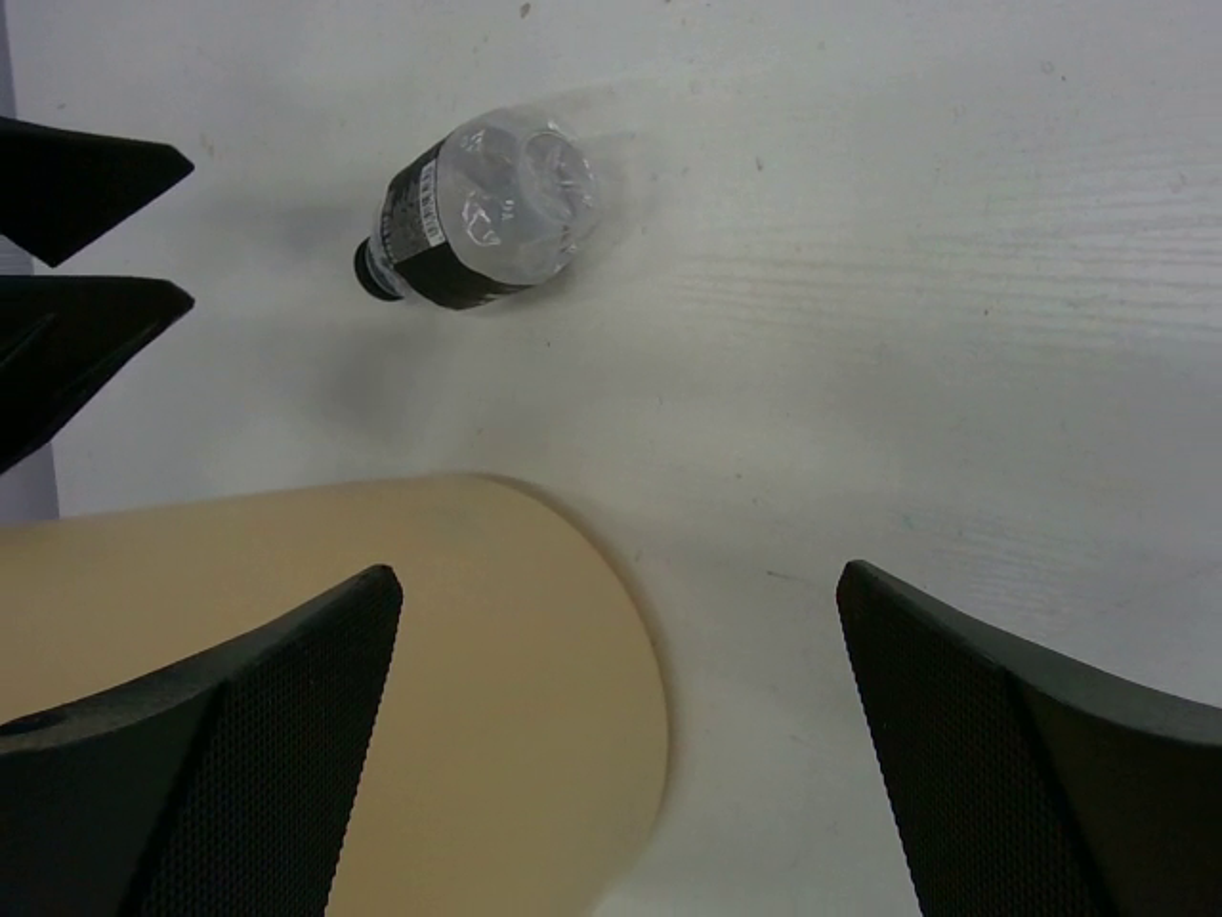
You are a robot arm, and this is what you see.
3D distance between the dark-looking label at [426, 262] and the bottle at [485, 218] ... 3.9 centimetres
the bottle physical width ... 5.8 centimetres
